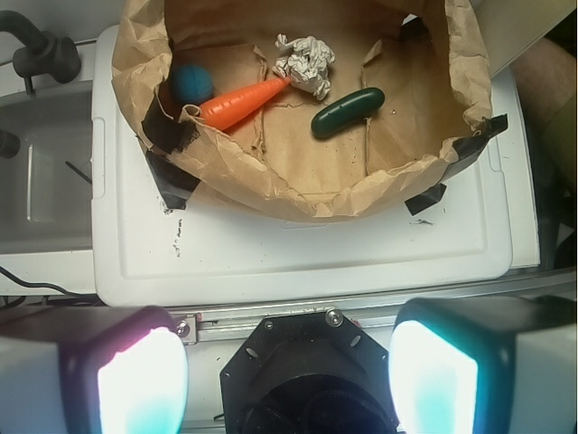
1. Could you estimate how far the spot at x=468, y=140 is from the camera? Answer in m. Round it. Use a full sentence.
The depth of the spot at x=468, y=140 is 0.18 metres.
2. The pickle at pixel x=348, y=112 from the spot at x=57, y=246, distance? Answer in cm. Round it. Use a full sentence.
The pickle at pixel x=348, y=112 and the spot at x=57, y=246 are 34 centimetres apart.
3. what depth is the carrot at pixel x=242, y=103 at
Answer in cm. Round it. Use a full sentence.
The carrot at pixel x=242, y=103 is at a depth of 28 centimetres.
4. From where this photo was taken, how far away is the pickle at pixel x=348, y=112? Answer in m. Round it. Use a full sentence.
Measured from the camera, the pickle at pixel x=348, y=112 is 0.27 metres away.
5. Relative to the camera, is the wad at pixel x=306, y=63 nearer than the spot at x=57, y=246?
Yes
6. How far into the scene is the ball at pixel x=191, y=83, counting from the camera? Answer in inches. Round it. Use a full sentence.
The ball at pixel x=191, y=83 has a depth from the camera of 11 inches.
